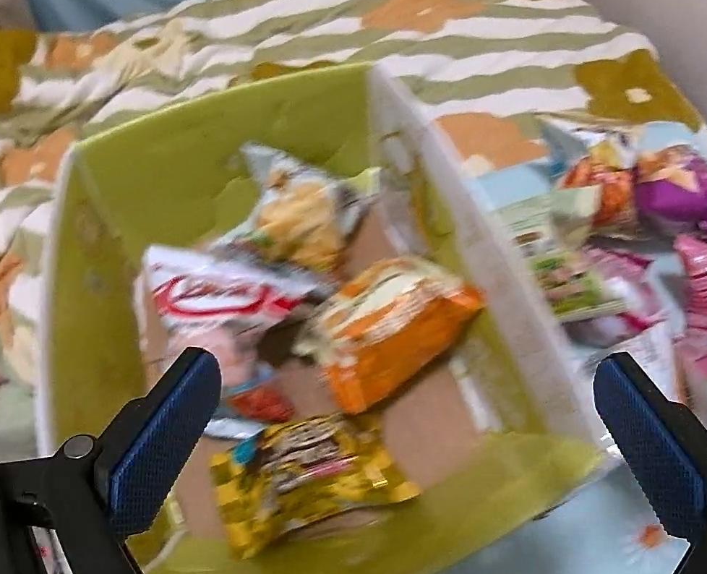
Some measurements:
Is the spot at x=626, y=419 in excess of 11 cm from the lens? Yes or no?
No
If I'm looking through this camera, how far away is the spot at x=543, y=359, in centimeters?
20.1
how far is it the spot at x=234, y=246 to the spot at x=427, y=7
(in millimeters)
871
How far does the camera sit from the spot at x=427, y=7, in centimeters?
86.8
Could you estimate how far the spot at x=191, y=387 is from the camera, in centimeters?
9.7
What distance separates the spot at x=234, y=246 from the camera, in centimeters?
29.2
